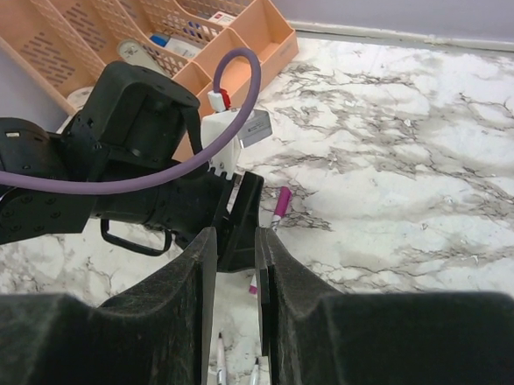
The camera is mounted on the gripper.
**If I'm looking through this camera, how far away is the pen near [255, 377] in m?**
about 0.357 metres

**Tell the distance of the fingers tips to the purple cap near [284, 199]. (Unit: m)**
about 0.297 metres

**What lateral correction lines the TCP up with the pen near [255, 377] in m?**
right: 0.010 metres

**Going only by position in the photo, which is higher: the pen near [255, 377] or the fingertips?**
the fingertips

